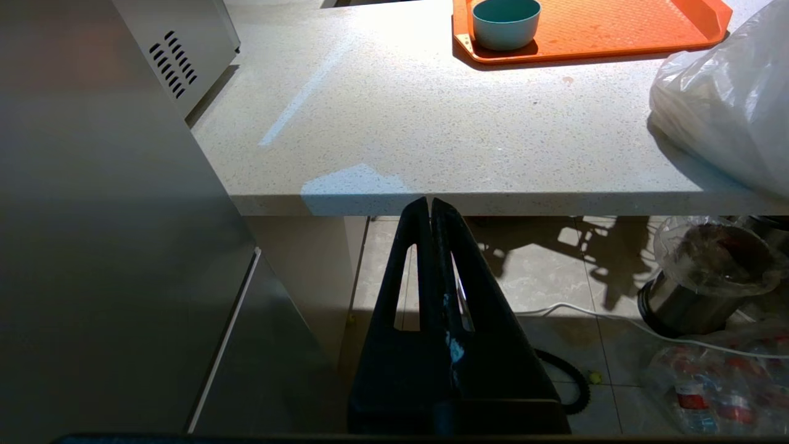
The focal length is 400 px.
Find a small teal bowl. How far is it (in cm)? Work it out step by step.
Position in the image: (502, 32)
Edges: (473, 25), (537, 25)
Apparent span = 537 - 473 = 64 px
Actual span ≈ 9.9 cm
Distance = focal length × actual span / apparent span = 400 × 9.9 / 64 = 61.9 cm
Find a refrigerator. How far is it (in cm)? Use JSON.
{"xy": [157, 341], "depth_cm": 31.4}
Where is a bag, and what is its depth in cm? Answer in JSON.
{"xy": [719, 93], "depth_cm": 38.9}
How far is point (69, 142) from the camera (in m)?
0.243
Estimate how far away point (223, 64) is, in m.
0.676
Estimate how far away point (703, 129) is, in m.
0.414
